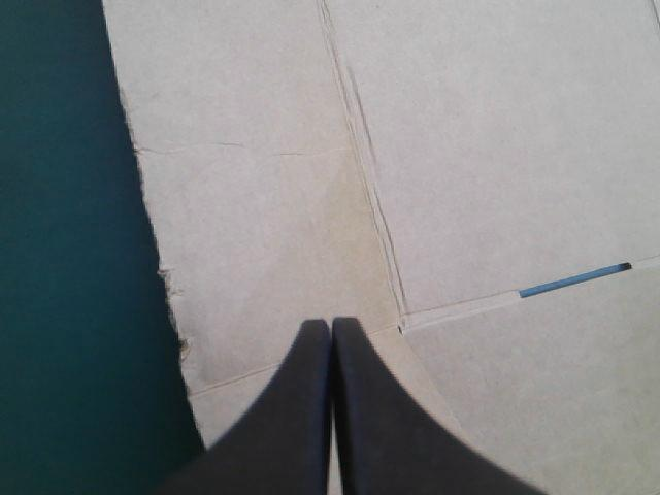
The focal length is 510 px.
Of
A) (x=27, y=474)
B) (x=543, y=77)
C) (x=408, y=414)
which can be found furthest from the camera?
(x=543, y=77)

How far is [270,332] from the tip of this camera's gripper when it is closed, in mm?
98

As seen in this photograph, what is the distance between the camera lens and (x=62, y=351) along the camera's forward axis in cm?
20.8

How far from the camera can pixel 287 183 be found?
23.1cm

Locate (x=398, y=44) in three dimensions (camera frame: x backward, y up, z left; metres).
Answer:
(-0.252, 0.087, -0.036)

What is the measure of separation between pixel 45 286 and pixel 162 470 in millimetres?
88

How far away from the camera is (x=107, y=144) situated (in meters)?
0.223

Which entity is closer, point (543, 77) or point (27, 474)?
point (27, 474)

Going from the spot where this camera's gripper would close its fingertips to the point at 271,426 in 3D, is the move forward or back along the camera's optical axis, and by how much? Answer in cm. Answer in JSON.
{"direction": "back", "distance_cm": 4.5}

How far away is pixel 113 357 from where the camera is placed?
0.210 meters

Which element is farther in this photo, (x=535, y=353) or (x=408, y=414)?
(x=535, y=353)

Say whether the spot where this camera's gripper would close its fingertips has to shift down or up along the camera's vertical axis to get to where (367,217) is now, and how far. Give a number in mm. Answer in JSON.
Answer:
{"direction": "up", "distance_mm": 34}

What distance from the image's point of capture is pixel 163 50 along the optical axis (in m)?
0.231

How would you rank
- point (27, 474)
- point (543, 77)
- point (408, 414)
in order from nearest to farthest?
point (408, 414), point (27, 474), point (543, 77)

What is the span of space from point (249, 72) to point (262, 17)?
0.029 meters

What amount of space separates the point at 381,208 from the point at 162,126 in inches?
4.10

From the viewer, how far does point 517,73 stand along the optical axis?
0.260 metres

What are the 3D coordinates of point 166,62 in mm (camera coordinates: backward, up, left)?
(-230, 72, 71)

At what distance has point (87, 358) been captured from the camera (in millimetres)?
209

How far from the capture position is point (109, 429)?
0.206 meters

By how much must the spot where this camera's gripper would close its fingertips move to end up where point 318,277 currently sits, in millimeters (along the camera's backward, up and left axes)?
(-107, 7, 5)

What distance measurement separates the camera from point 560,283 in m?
0.246

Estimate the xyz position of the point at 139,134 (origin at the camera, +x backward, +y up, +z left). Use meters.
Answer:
(-0.218, 0.037, 0.079)

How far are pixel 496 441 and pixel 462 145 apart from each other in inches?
5.39

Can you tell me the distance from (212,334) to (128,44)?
13.2cm

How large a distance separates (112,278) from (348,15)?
6.44 inches

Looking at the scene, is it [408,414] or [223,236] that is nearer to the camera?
[408,414]
